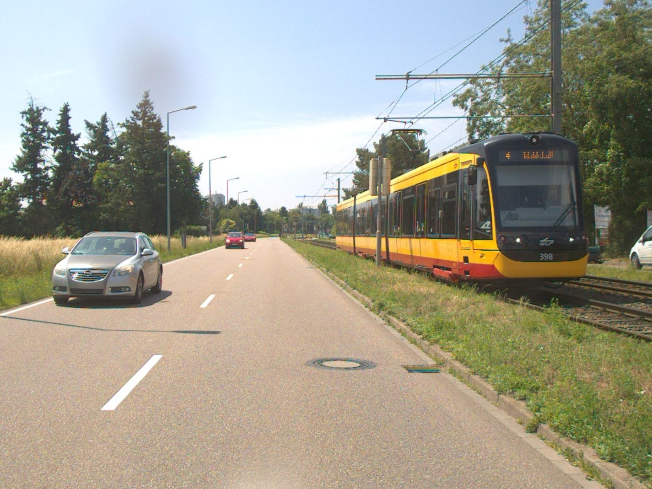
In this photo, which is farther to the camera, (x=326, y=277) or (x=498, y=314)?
(x=326, y=277)

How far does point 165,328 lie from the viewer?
39.1 feet

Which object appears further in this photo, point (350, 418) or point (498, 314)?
point (498, 314)

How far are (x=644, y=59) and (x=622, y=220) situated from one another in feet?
33.1

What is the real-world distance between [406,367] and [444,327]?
2065 mm

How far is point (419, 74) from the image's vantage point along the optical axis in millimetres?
30173

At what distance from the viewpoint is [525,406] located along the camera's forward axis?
6386mm

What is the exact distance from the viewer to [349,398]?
23.3 feet

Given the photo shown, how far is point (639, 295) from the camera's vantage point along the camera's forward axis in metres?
17.6

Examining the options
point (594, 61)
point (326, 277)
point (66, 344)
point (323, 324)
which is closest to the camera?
point (66, 344)

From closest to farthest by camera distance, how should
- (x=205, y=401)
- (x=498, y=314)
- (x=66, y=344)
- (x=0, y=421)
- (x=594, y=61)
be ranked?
(x=0, y=421) < (x=205, y=401) < (x=66, y=344) < (x=498, y=314) < (x=594, y=61)

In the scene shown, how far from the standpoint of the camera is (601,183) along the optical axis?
40676mm

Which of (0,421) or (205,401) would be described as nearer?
(0,421)

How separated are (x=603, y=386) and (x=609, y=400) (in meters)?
0.57

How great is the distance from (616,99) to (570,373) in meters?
32.6

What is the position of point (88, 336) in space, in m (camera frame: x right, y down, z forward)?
(-3.53, 1.31, 10.85)

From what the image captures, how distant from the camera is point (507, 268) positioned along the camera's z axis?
1626 centimetres

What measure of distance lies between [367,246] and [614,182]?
1367 centimetres

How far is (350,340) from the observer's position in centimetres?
1100

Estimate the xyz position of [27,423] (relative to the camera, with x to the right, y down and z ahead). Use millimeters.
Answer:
(-2426, 1388, 5909)

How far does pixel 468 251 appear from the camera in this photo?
57.4ft

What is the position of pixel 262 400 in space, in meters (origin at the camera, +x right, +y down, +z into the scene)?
(-0.60, 1.39, 6.93)

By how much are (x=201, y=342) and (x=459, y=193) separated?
9415 mm
